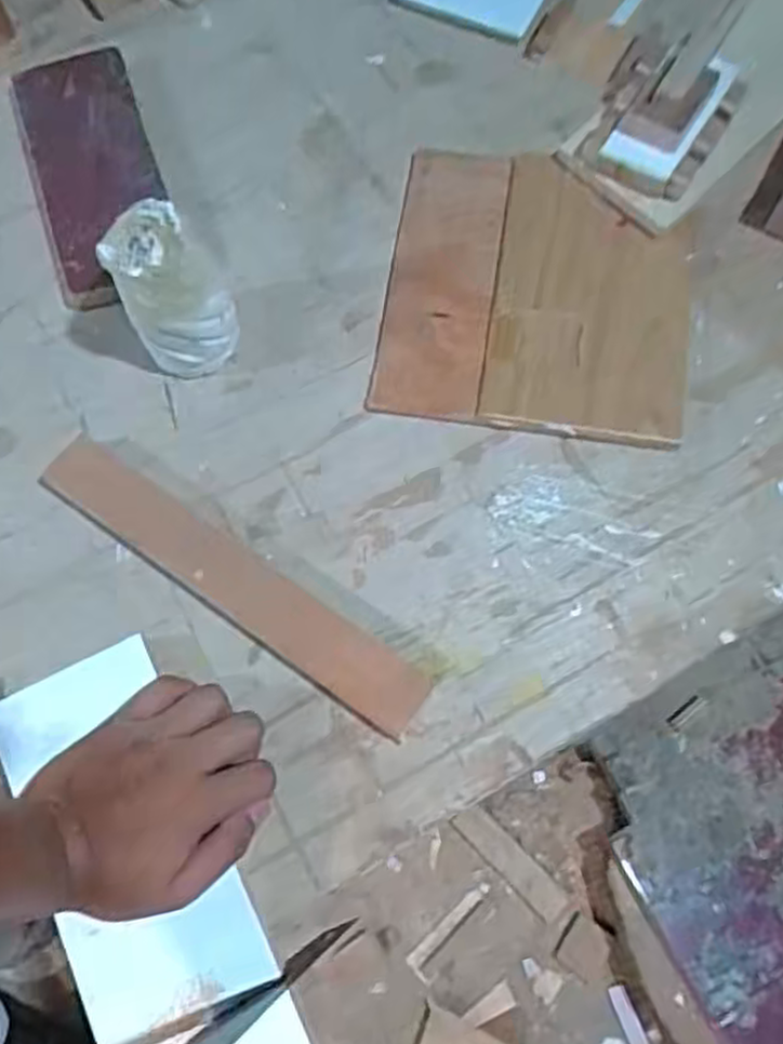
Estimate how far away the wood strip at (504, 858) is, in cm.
107.6
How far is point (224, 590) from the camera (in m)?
0.49
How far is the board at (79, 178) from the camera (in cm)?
58.6
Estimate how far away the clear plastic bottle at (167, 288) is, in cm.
50.5
